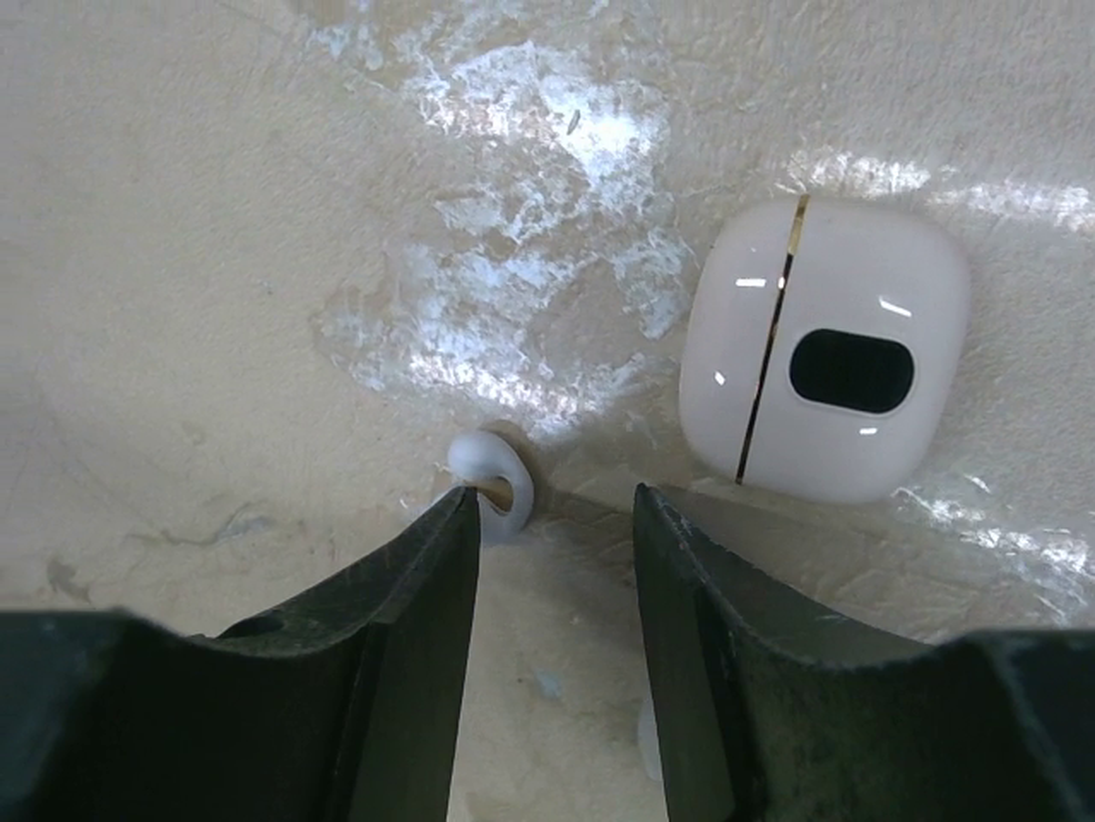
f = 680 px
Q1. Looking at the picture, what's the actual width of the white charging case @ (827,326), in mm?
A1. Around 43 mm, I'd say.

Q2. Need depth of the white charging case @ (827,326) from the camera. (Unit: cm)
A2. Estimated at 10.9 cm.

